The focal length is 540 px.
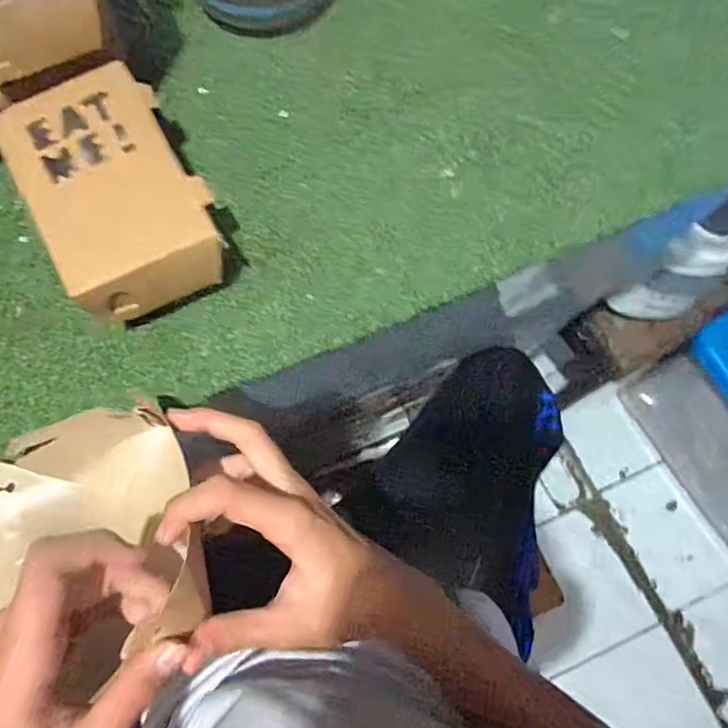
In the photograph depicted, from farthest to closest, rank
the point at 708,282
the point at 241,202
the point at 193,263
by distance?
the point at 708,282 > the point at 241,202 > the point at 193,263

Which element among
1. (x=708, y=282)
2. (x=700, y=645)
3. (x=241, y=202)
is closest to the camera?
(x=241, y=202)

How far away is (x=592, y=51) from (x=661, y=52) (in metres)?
0.05

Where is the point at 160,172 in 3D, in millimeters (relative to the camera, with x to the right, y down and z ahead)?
(-124, -115, 327)

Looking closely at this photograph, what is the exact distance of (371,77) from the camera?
0.42 meters

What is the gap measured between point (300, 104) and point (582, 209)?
21.3 centimetres

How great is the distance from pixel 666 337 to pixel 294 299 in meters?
0.90

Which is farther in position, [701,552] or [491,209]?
[701,552]

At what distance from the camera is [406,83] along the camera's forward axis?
16.57 inches

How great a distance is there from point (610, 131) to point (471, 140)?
96 mm

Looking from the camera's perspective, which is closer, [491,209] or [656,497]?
[491,209]

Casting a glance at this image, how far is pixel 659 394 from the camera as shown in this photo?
137.5cm

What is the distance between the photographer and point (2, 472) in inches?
12.62

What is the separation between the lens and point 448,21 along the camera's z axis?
44.0cm

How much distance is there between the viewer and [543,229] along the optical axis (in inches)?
15.52

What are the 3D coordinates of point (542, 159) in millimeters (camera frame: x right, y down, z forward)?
(123, -142, 412)

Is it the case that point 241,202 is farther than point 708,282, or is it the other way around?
point 708,282

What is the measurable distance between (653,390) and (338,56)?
122.1 cm

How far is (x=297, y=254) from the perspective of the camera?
1.241 feet

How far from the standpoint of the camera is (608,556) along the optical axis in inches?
52.66

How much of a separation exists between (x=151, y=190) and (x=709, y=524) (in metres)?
1.52

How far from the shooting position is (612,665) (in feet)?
4.19

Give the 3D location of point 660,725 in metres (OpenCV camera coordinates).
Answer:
(0.670, 0.827, 1.254)
